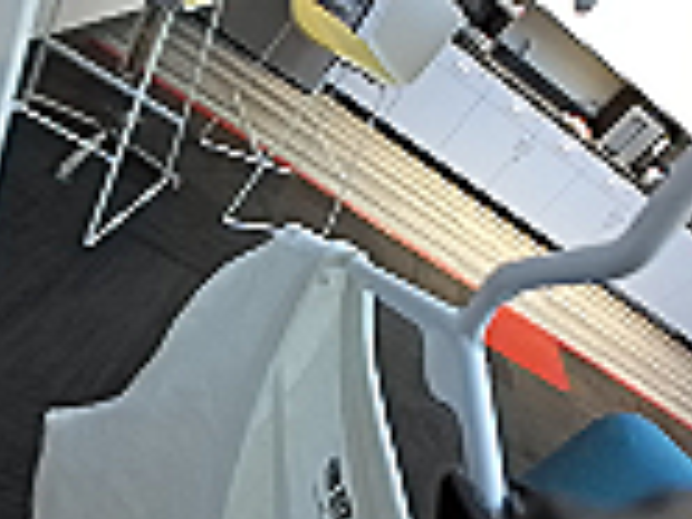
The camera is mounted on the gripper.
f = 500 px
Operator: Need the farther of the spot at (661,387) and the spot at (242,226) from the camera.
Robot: The spot at (661,387).
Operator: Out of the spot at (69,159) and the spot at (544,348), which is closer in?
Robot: The spot at (69,159).
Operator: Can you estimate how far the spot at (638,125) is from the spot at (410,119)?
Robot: 159 cm.
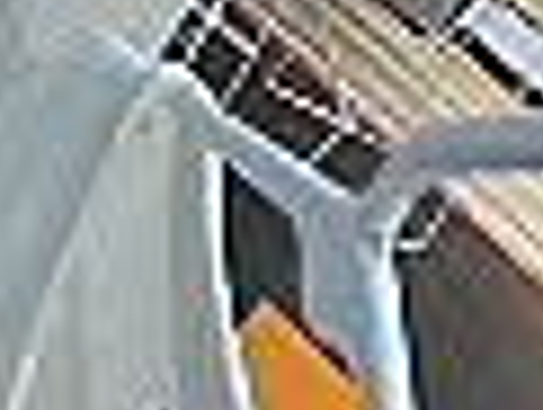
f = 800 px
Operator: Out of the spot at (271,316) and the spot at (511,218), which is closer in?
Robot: The spot at (271,316).
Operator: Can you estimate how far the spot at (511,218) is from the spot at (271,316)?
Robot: 135 cm.
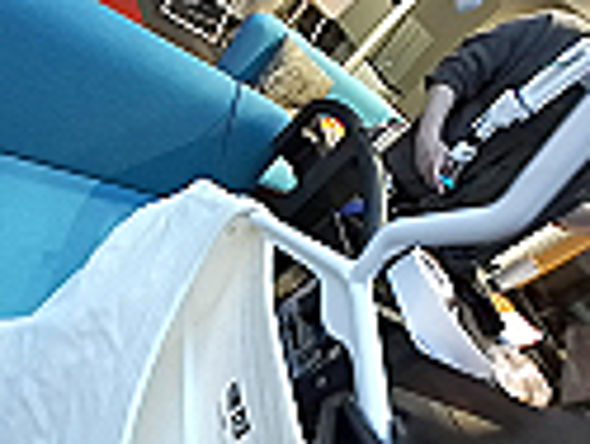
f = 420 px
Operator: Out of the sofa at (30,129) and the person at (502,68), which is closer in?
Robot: The sofa.
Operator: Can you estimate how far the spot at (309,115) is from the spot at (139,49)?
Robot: 38 cm.
